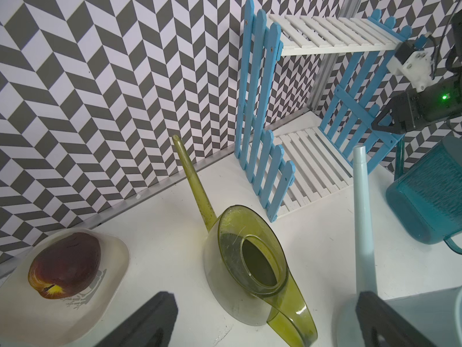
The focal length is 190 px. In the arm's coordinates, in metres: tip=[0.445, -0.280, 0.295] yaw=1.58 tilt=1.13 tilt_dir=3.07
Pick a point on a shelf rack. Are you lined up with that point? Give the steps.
Shelf rack: at (330, 33)
Where the gripper would land if it went straight down: (223, 325)
Offset right in the image ≈ 0.140 m
Offset up in the image ≈ 0.369 m
Image right, in the arm's axes = (cos(yaw), sin(yaw)) = (cos(1.58), sin(1.58)) = (-0.009, 1.000)
Image up, in the arm's axes = (-sin(yaw), cos(yaw)) = (-1.000, -0.009)
Move = offset right × image right + offset up × image up = 0.140 × (-0.009, 1.000) + 0.369 × (-1.000, -0.009) = (-0.370, 0.137) m
Goal = tip + move = (0.445, -0.280) + (-0.370, 0.137) = (0.075, -0.143) m
Length of the move = √((-0.370)² + 0.137²) = 0.395 m
Lined up (within 0.02 m)? 0.395 ≥ 0.02, so no
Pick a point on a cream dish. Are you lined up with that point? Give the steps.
Cream dish: at (26, 317)
Where the gripper would land if it went straight down: (223, 325)
Offset right in the image ≈ -0.285 m
Offset up in the image ≈ 0.010 m
Image right, in the arm's axes = (cos(yaw), sin(yaw)) = (cos(1.58), sin(1.58)) = (-0.009, 1.000)
Image up, in the arm's axes = (-sin(yaw), cos(yaw)) = (-1.000, -0.009)
Move = offset right × image right + offset up × image up = -0.285 × (-0.009, 1.000) + 0.010 × (-1.000, -0.009) = (-0.007, -0.285) m
Goal = tip + move = (0.445, -0.280) + (-0.007, -0.285) = (0.438, -0.565) m
Length of the move = √((-0.007)² + (-0.285)²) = 0.285 m
Lined up (within 0.02 m)? 0.285 ≥ 0.02, so no
